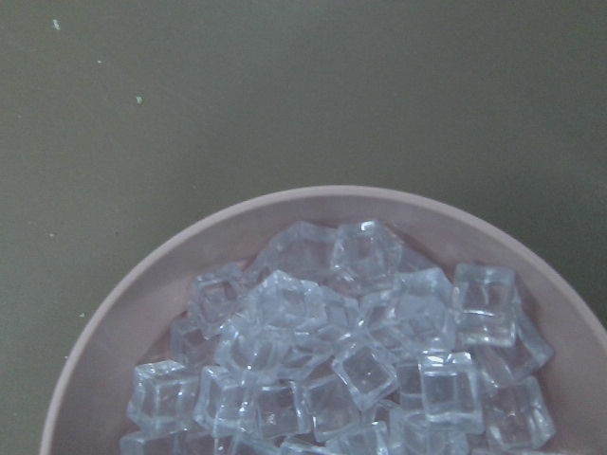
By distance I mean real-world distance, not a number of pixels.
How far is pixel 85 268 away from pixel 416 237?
18.7 centimetres

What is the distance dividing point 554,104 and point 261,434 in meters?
0.228

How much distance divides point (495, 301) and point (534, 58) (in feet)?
0.513

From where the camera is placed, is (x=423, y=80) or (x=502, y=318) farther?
(x=423, y=80)

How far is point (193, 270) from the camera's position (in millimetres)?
171

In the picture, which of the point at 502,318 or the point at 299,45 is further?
the point at 299,45

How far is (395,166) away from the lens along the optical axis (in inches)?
9.67

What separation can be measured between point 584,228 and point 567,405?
10.9 centimetres

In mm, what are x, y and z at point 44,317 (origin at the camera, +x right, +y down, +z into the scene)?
(-148, 50, 251)

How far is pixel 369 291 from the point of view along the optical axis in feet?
0.585

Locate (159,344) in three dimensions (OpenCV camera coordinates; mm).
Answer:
(-60, 47, 183)

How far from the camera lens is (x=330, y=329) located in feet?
0.593

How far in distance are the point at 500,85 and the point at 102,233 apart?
239mm

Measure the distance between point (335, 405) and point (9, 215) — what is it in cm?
21.4

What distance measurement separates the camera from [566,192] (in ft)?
0.784

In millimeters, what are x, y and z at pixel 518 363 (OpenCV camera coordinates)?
(83, 52, 170)

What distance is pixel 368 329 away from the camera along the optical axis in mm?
180

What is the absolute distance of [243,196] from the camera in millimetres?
249

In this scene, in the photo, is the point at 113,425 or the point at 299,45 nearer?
the point at 113,425

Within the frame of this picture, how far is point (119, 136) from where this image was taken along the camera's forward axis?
256 mm

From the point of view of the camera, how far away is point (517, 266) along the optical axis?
0.152 metres
